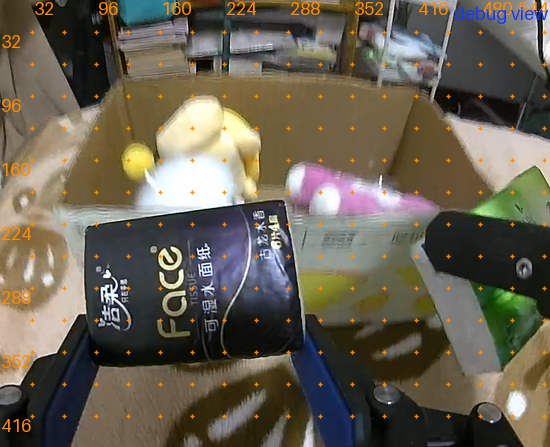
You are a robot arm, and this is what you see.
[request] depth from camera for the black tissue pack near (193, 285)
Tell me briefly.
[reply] Looks like 10.2 centimetres.
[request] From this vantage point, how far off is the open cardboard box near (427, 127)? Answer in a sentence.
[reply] That's 26.8 centimetres.
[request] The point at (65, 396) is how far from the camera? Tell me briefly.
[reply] Approximately 7.3 centimetres.
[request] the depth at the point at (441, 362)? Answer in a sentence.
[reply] I'd estimate 24.2 centimetres.
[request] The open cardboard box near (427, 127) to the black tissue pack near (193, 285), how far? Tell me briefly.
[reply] Just about 23.8 centimetres.
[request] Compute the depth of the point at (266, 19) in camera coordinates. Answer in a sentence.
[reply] The depth is 95.8 centimetres.
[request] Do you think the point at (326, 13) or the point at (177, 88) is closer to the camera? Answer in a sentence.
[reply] The nearer one is the point at (177, 88).
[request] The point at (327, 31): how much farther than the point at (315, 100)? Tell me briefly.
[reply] 73.5 centimetres behind.
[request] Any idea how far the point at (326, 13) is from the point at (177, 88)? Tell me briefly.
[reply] Somewhere around 90.6 centimetres.
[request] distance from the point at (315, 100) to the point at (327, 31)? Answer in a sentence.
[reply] The distance is about 88.8 centimetres.
